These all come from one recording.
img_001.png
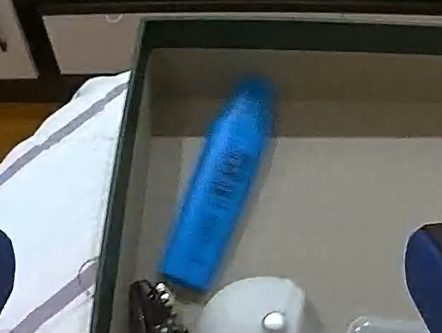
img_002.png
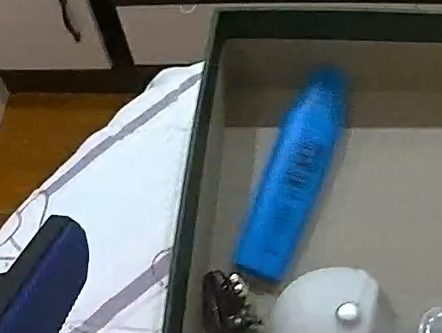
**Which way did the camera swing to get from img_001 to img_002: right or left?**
left

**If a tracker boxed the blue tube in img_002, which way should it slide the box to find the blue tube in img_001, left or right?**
left

